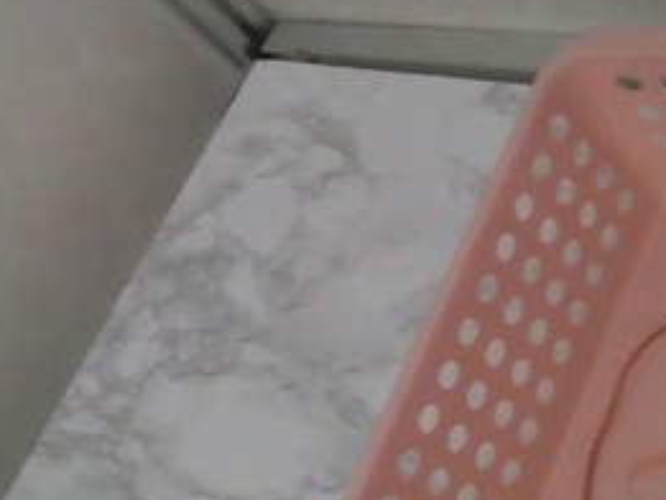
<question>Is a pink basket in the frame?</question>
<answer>yes</answer>
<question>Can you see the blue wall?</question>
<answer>no</answer>
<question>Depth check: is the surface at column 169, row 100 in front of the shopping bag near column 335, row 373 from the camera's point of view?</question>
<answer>not found</answer>
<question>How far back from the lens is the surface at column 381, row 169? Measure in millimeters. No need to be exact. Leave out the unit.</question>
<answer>477</answer>
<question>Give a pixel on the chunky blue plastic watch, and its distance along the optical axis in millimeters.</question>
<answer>no chunky blue plastic watch in this image</answer>
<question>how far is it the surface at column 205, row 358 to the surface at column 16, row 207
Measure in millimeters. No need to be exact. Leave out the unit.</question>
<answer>165</answer>
